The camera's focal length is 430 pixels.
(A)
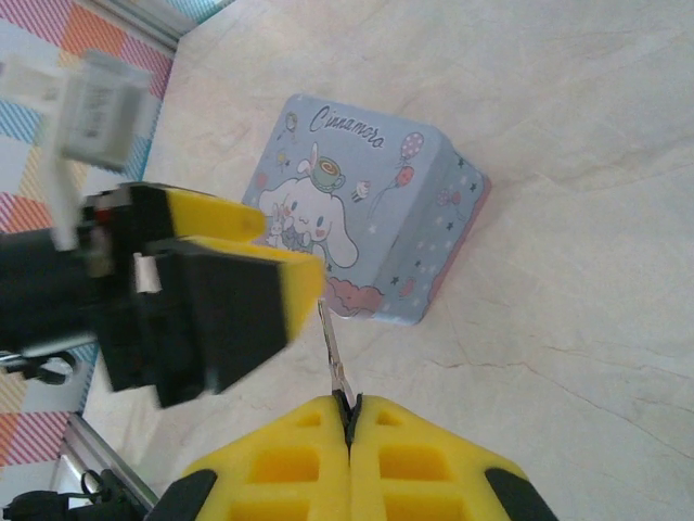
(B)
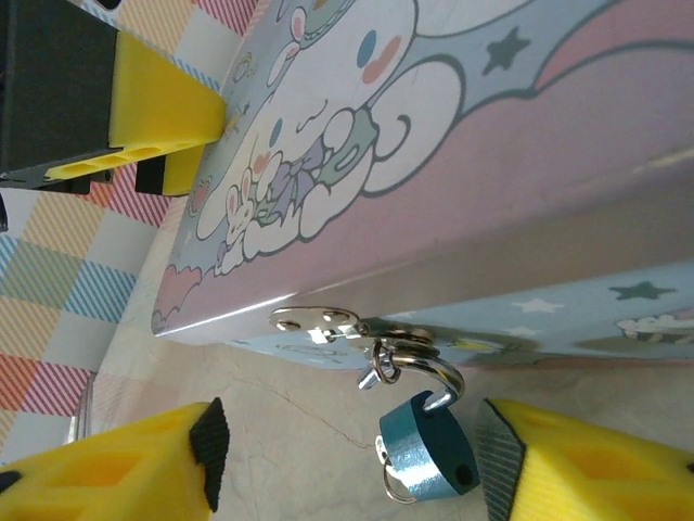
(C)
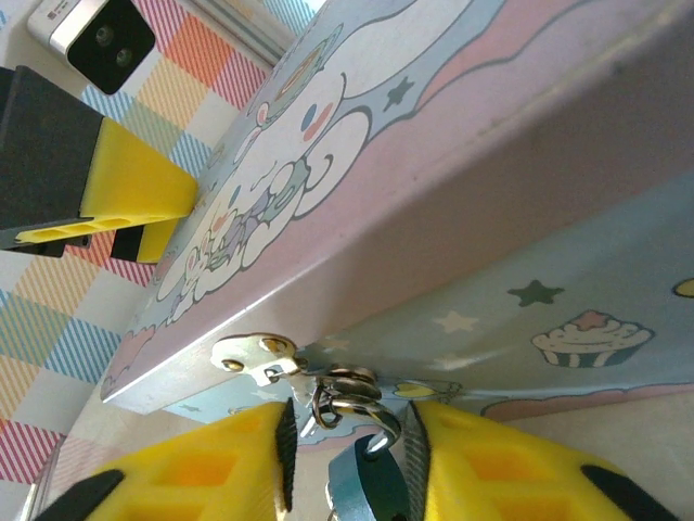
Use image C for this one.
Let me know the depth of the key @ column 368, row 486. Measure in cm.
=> 10.5 centimetres
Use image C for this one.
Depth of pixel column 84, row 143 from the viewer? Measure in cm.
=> 14.2 centimetres
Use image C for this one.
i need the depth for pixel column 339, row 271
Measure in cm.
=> 6.4 centimetres
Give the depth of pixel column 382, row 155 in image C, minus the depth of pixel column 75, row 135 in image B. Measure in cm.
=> -6.8 centimetres
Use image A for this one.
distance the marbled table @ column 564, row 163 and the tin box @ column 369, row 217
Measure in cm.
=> 12.9 centimetres
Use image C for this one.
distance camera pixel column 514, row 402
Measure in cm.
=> 10.0 centimetres
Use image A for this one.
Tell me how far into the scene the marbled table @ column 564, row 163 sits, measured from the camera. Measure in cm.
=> 27.0 centimetres
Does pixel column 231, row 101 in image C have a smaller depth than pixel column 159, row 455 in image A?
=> no
